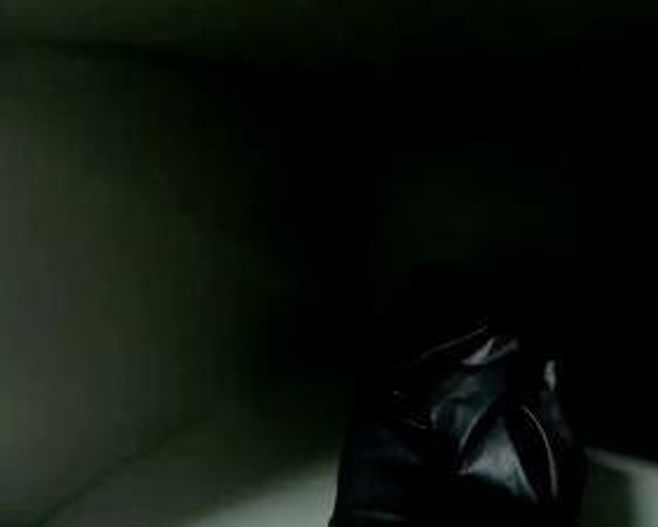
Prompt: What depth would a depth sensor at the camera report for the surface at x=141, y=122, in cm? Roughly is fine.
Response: ~19 cm

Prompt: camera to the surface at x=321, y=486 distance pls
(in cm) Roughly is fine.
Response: ~14 cm

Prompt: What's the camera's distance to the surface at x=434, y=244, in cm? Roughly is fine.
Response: ~34 cm

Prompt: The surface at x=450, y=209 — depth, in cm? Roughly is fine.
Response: ~33 cm

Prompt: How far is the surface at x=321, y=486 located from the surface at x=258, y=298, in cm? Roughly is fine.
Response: ~15 cm

